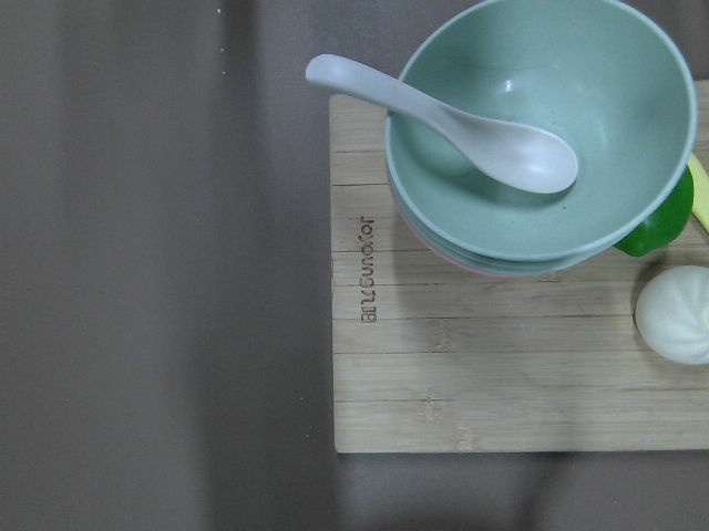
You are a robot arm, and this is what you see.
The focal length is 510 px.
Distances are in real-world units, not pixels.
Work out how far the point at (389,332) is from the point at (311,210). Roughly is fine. 100 mm
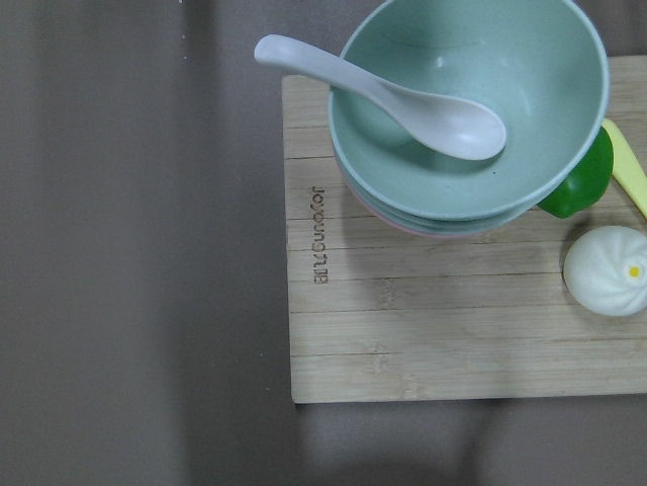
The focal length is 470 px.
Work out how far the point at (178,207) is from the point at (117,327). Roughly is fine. 102 mm
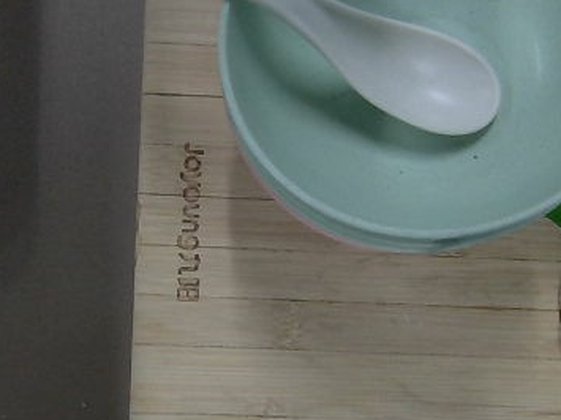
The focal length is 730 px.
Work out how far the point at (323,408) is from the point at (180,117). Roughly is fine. 147 mm
